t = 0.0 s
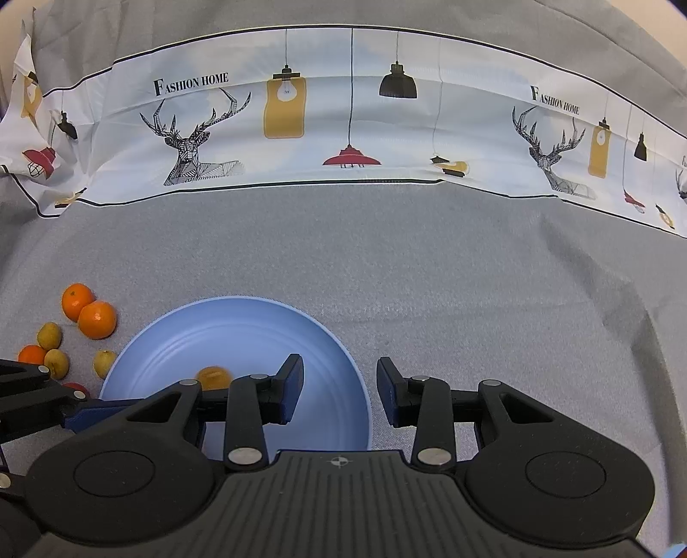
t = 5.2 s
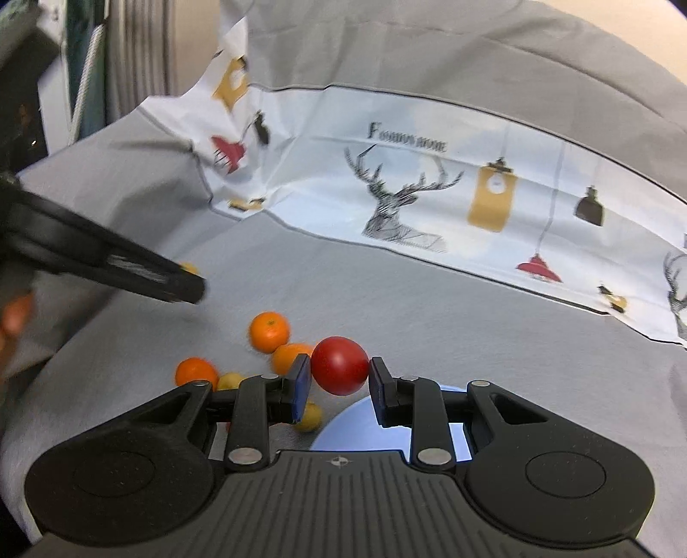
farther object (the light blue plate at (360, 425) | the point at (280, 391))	the light blue plate at (360, 425)
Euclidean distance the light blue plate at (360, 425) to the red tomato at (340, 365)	126 mm
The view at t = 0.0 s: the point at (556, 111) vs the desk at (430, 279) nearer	the desk at (430, 279)
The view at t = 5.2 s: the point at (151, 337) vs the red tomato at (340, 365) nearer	the red tomato at (340, 365)
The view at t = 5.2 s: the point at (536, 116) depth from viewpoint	381 mm
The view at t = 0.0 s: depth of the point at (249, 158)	441 mm
